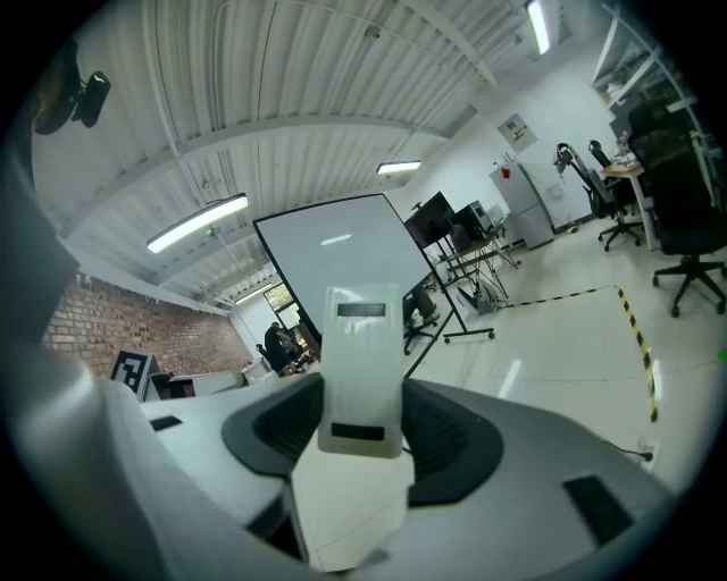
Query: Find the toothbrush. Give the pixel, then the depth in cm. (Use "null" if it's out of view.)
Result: null
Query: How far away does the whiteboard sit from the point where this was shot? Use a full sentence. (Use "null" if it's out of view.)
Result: In this image, the depth of the whiteboard is roughly 111 centimetres.
